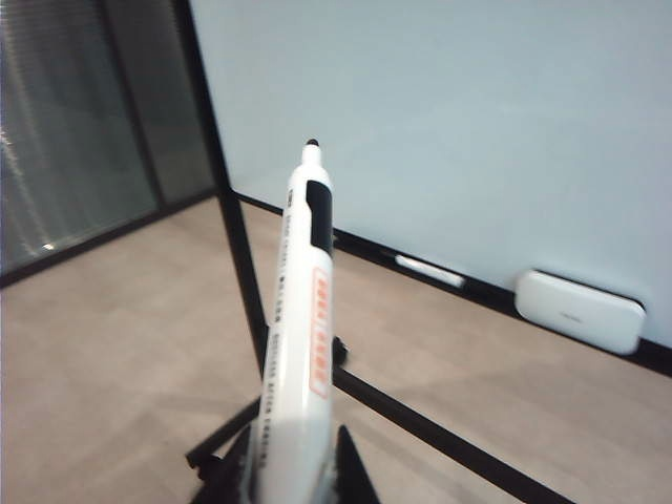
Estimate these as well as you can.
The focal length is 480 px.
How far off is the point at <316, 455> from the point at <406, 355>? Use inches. 57.5 inches or so.
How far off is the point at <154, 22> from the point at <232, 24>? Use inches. 75.2 inches or so.
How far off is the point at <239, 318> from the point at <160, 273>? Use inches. 22.7 inches or so.
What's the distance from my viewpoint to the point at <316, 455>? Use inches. Somewhere near 3.3 inches.
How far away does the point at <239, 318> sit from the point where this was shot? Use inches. It's about 69.0 inches away.
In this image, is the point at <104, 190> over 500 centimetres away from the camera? no
